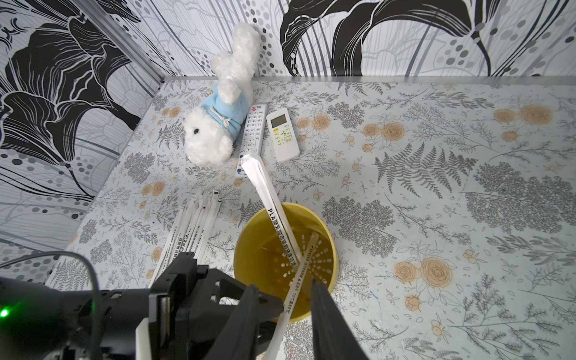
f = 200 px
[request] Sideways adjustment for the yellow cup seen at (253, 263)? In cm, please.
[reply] 4.3 centimeters left, approximately.
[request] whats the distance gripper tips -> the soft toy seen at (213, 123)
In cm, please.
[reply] Looks like 39.8 centimeters.
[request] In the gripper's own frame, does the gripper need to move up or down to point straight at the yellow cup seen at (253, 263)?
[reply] The gripper should go down.
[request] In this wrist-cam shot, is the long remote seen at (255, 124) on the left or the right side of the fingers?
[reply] From what I can see, left.
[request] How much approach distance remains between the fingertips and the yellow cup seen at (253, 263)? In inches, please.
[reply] 4.9 inches from the fingertips.
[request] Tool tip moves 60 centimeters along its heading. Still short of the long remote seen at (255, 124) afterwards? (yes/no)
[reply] No
